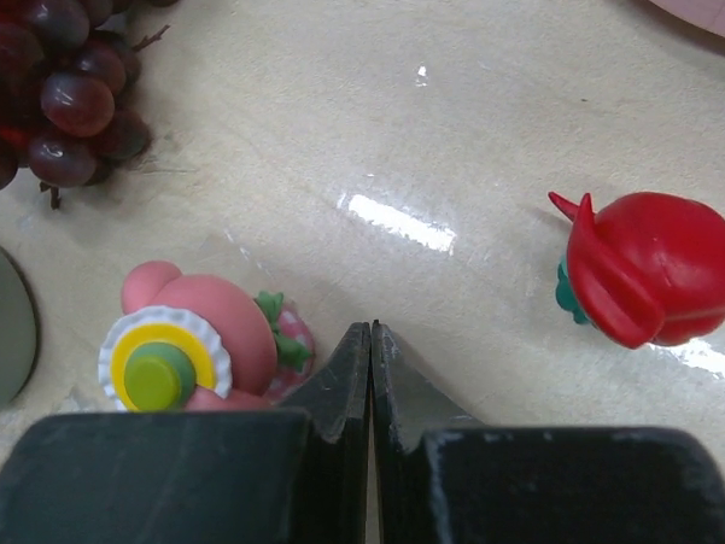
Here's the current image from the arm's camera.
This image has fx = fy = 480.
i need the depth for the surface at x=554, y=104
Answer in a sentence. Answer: It's roughly 15 cm from the lens.
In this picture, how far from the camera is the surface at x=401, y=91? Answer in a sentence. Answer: It's roughly 16 cm from the lens.
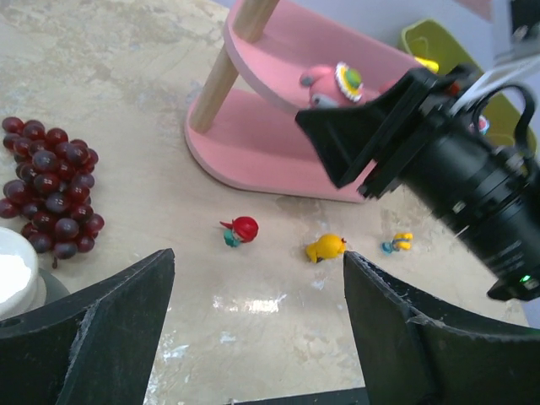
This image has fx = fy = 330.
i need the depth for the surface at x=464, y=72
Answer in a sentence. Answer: It's roughly 22 cm from the lens.
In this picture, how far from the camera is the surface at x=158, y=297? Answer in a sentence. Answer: It's roughly 12 cm from the lens.
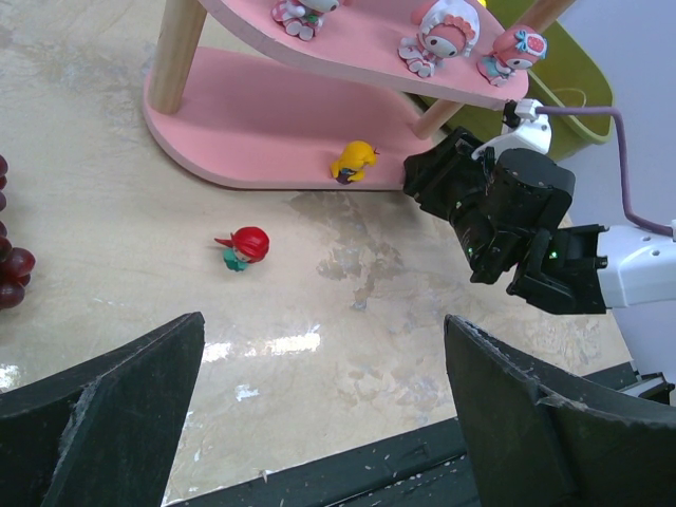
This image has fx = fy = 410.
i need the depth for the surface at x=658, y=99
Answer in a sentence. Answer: It's roughly 74 cm from the lens.
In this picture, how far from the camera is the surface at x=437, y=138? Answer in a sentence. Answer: It's roughly 68 cm from the lens.
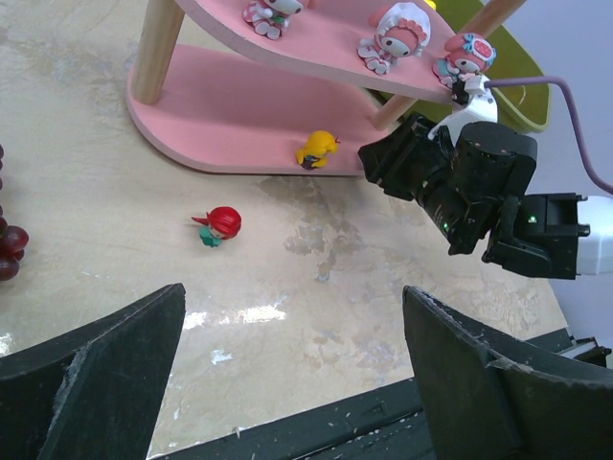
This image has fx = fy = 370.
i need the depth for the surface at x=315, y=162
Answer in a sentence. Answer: It's roughly 48 cm from the lens.
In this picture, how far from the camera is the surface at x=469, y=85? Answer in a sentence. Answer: It's roughly 39 cm from the lens.
